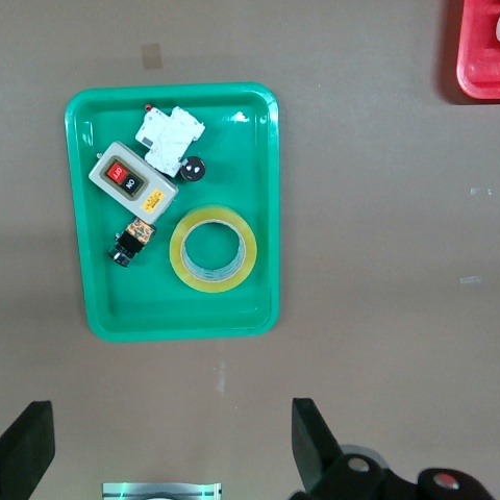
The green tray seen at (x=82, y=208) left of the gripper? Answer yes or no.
Yes
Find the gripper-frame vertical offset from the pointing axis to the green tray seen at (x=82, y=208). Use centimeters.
The gripper should go 8.9 cm up.
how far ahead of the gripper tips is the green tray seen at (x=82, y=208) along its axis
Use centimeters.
It's 36.2 cm.
